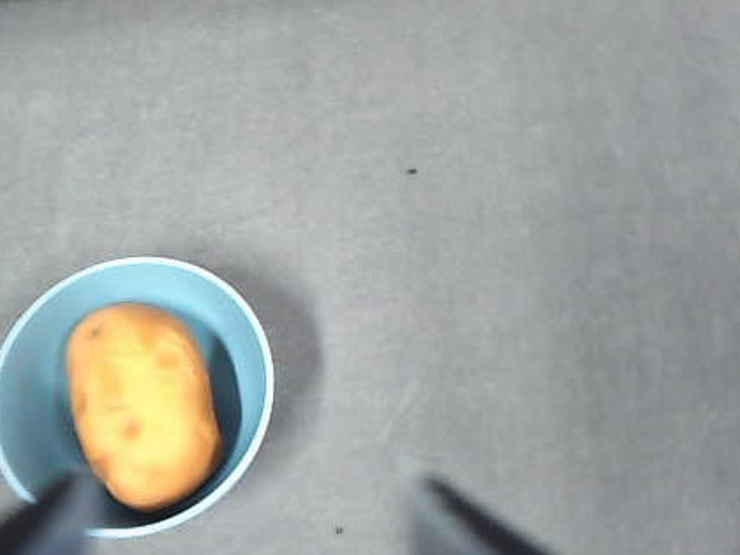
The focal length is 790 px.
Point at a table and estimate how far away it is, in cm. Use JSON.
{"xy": [562, 231], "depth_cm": 38.5}
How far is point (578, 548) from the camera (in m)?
0.334
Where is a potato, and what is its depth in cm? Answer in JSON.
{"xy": [143, 402], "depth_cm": 31.9}
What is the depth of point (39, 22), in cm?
47.1
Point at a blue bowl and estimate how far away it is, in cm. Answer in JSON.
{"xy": [29, 376], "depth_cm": 34.7}
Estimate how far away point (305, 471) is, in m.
0.360
